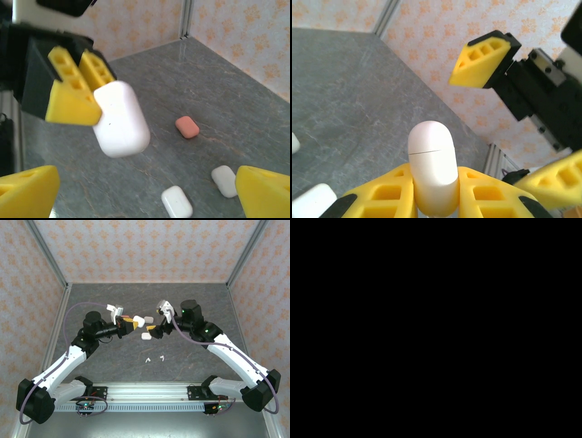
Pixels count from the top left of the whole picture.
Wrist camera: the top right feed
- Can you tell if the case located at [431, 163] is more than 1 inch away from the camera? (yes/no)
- yes
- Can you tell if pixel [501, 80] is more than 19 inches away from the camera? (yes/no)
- no
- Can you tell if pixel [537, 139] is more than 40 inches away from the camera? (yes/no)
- no
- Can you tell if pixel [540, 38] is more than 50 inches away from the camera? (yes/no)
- no
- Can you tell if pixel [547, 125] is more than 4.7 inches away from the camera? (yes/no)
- yes
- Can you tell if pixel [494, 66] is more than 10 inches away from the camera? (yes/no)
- no
